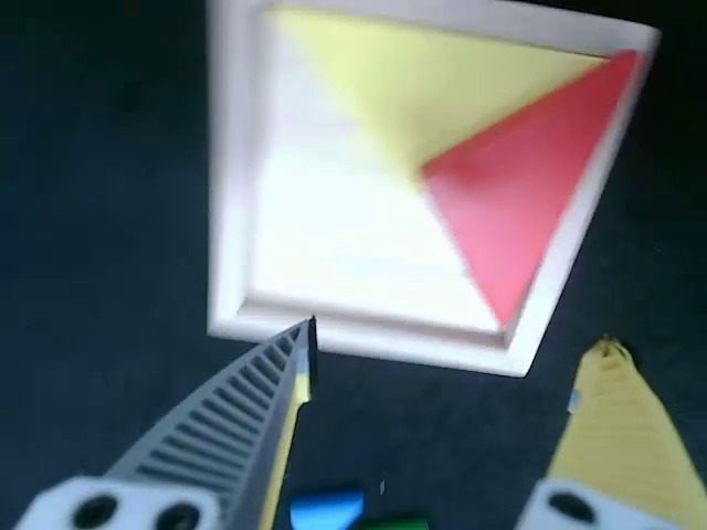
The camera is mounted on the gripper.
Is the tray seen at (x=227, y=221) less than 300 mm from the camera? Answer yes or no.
Yes.
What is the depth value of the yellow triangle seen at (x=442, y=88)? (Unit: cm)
About 15 cm.
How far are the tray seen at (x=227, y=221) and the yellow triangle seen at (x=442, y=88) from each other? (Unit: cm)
About 8 cm.
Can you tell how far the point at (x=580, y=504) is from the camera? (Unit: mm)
About 69 mm.
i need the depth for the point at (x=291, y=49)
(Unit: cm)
About 15 cm.
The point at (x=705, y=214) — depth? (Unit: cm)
About 17 cm.
